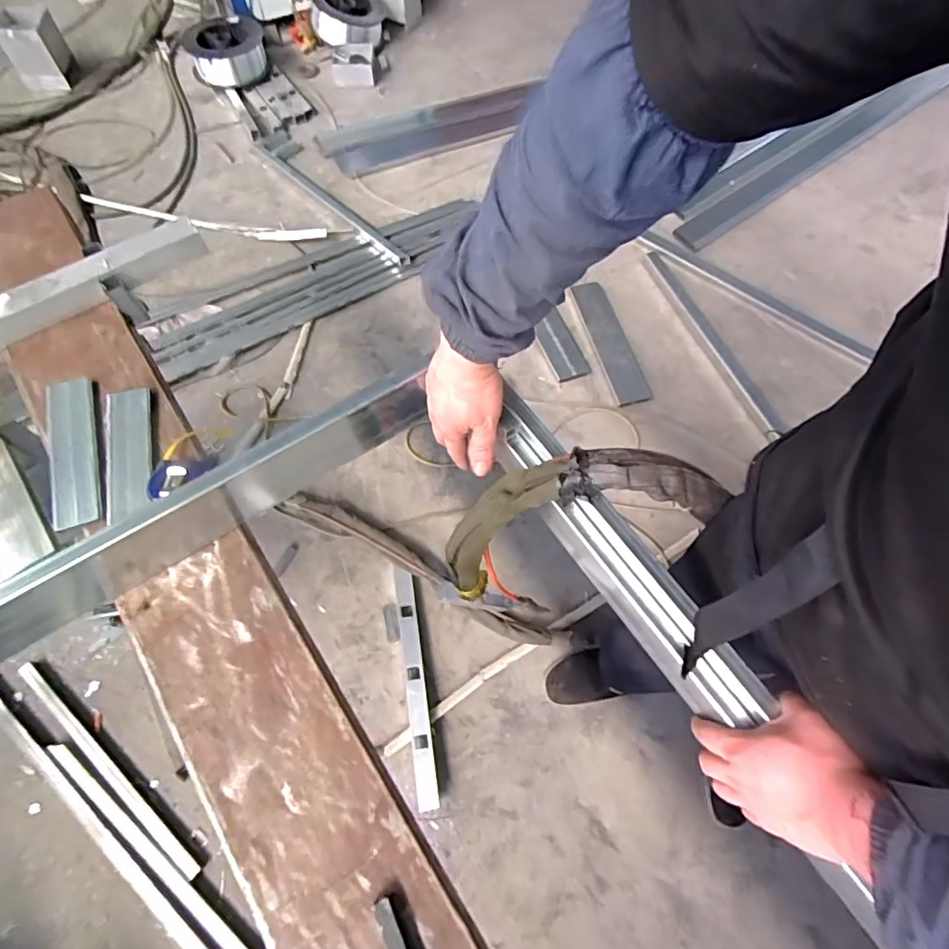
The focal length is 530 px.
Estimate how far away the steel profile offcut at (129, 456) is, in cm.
63.6
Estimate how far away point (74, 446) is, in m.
0.619
